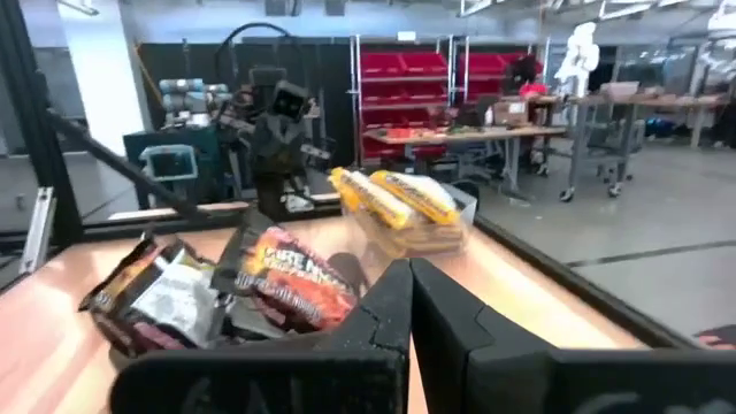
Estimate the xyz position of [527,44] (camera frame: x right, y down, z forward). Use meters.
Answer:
(2.105, -2.206, 4.901)

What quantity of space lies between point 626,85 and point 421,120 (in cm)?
213.6

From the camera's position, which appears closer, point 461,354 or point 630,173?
point 461,354

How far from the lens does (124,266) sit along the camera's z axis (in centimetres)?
27.0

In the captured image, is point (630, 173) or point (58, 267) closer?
point (58, 267)

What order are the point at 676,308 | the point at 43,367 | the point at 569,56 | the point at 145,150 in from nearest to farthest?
the point at 43,367 → the point at 676,308 → the point at 145,150 → the point at 569,56

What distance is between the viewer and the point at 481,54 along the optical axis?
15.521ft

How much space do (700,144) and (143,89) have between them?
25.277ft

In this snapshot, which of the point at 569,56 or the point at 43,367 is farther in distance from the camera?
the point at 569,56

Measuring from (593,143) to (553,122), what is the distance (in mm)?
997

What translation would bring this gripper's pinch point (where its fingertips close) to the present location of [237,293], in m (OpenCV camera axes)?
(-0.099, 0.038, 0.140)

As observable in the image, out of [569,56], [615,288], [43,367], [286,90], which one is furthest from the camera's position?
[569,56]

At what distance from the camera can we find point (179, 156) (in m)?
2.534

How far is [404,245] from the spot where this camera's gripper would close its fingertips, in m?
0.423

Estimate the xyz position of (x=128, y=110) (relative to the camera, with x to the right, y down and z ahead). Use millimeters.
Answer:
(-3106, -1281, 4748)

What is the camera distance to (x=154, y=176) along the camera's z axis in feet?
8.335

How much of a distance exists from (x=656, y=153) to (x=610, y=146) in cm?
184.0

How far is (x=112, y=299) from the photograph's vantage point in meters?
0.237

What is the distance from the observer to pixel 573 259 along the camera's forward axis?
2.418m

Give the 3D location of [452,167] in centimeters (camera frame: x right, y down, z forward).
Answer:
(71.1, -36.4, 316.0)

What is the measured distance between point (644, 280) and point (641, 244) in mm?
578

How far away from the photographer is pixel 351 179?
20.93 inches

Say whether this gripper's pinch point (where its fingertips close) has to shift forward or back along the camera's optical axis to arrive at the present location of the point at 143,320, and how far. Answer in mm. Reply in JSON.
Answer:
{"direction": "forward", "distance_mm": 134}

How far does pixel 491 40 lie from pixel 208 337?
5450 millimetres

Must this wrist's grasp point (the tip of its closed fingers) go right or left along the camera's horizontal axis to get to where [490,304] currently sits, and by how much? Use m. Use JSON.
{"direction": "right", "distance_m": 0.133}

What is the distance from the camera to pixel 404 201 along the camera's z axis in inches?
21.07

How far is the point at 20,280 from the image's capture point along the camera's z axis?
0.542m
